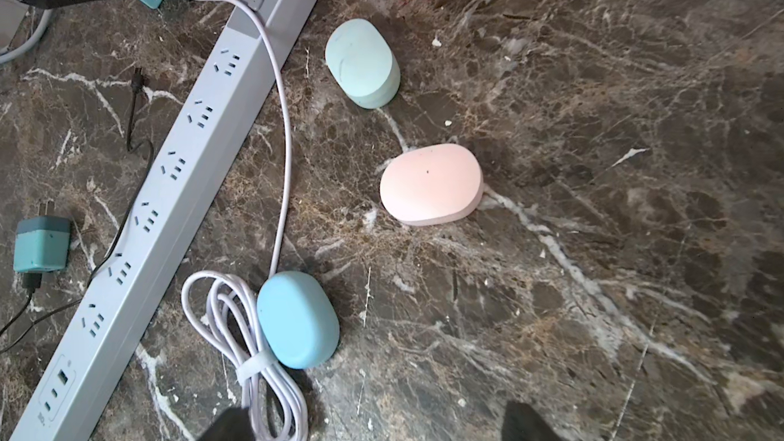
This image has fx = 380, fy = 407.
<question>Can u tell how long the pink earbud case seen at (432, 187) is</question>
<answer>approximately 5.9 centimetres</answer>
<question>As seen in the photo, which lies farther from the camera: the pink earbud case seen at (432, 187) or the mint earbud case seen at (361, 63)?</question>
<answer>the mint earbud case</answer>
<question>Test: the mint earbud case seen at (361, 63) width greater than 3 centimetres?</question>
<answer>yes</answer>
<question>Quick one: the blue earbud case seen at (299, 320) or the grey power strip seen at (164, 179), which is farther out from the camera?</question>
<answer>the grey power strip</answer>
